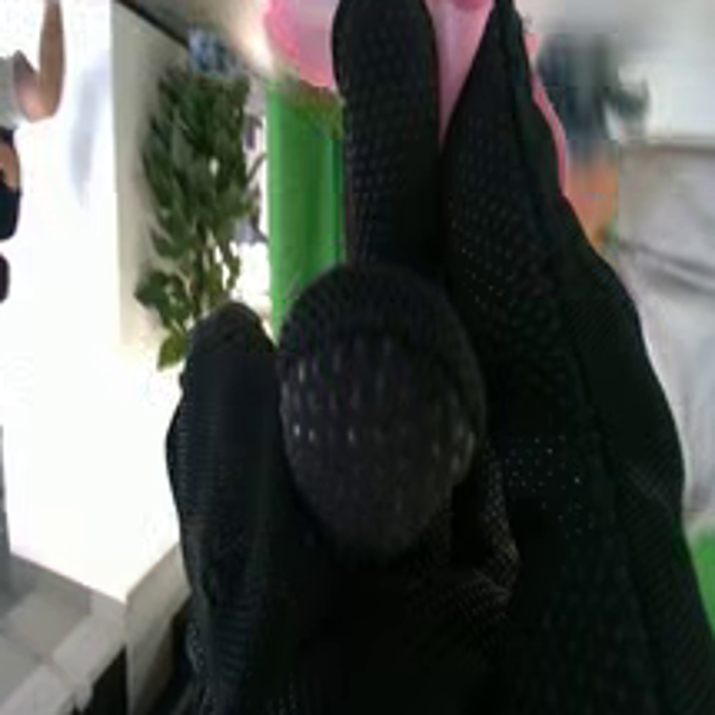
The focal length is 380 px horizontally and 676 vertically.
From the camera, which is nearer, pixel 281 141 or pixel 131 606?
pixel 281 141

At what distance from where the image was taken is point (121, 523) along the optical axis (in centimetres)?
266.0

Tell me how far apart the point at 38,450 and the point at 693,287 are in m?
3.530

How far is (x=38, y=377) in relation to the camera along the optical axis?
2.612 metres

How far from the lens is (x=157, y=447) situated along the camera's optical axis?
292.5cm

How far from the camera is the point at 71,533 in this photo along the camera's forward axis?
270.3 cm

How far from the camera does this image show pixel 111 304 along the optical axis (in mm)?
2486

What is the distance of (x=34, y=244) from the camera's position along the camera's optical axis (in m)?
2.509

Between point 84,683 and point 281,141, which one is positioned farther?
point 84,683

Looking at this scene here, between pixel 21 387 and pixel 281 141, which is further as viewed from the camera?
pixel 21 387

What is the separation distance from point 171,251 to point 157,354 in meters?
0.457

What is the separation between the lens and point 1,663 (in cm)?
242.9

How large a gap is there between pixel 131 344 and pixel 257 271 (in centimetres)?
121.9

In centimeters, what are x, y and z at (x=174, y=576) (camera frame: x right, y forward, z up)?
(-158.0, 323.3, -106.6)

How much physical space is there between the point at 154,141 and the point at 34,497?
1.706 meters

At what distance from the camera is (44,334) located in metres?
2.568

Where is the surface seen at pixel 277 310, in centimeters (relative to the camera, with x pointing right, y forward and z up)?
(-28.2, 132.8, 9.3)
